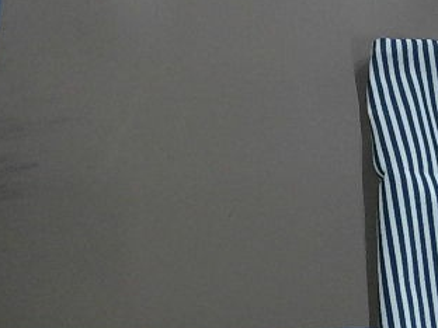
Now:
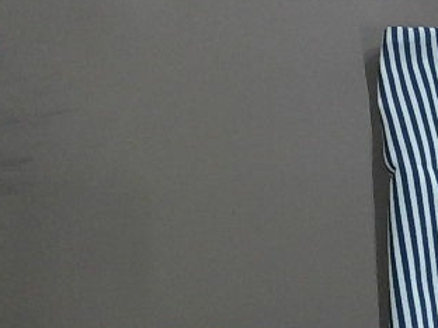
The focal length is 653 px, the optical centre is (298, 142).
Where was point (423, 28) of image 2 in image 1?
[410, 40]
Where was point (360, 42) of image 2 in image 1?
[349, 53]
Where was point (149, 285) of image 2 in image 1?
[149, 284]
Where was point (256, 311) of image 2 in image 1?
[251, 310]
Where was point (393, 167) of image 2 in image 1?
[382, 172]
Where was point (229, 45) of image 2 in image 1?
[225, 56]
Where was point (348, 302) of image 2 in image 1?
[339, 300]
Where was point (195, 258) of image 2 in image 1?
[194, 259]
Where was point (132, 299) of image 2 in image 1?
[133, 298]
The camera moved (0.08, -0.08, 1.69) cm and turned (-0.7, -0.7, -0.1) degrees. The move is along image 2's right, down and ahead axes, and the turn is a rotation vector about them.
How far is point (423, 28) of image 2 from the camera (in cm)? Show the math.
Match in image 1: (410, 40)
Lens distortion: small
Without the rotation = (410, 40) rotated by (0.7, 0.7, 0.1) degrees = (419, 32)
Parallax in x = 419 - 423 = -4 px, too small to triangulate
Depth ≈ 38.8 cm
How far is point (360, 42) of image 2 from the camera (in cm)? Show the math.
Match in image 1: (349, 53)
Lens distortion: small
Without the rotation = (349, 53) rotated by (0.7, 0.7, 0.1) degrees = (357, 45)
Parallax in x = 357 - 360 = -3 px, too small to triangulate
Depth ≈ 38.5 cm
